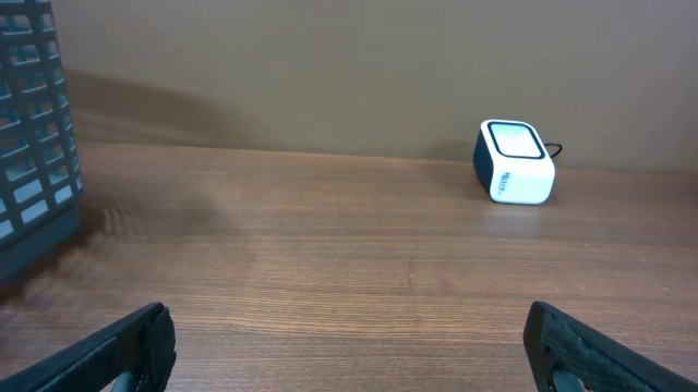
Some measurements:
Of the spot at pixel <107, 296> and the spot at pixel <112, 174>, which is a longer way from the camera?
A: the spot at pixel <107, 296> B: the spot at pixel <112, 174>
B
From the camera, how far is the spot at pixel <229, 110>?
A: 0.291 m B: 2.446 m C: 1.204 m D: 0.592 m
D
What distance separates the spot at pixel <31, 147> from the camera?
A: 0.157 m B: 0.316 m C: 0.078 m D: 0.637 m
B
